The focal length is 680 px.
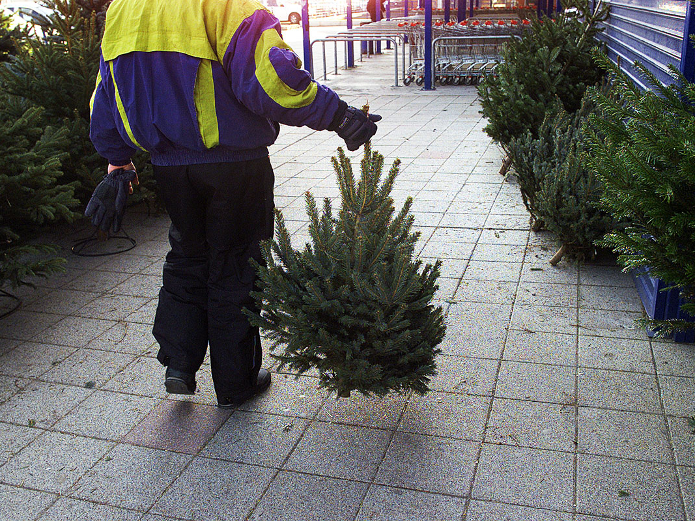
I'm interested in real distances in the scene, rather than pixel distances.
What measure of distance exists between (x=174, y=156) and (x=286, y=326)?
2.90 feet

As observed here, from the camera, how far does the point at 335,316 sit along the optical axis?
288cm

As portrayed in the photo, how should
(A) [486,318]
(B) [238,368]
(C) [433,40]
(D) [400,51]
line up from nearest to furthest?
(B) [238,368] → (A) [486,318] → (C) [433,40] → (D) [400,51]

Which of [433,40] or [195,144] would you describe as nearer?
[195,144]

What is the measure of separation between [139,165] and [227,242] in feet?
10.2

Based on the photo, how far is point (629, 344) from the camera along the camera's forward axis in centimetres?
364

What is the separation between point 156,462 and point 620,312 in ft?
8.92

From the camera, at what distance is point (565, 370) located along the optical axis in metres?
3.43

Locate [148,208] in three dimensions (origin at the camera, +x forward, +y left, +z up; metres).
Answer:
(6.32, 1.86, 0.49)

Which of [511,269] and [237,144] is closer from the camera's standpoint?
[237,144]

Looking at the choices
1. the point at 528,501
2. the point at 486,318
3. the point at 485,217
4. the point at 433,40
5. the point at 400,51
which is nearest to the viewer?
the point at 528,501

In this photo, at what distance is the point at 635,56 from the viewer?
5419mm

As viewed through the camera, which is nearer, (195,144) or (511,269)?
(195,144)

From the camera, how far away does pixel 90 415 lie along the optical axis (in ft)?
10.8

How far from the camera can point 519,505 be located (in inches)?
99.7

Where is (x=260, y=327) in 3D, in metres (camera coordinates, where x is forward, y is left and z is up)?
(2.99, 0.38, -0.29)

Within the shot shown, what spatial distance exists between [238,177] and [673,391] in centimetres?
225

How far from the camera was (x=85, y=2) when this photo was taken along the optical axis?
23.2ft

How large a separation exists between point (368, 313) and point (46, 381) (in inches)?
75.5

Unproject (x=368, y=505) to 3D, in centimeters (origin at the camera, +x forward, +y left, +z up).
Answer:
(260, -8, -94)

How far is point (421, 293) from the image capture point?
3.03 meters

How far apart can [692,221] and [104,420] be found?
8.77 feet

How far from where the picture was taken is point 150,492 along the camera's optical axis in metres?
2.73
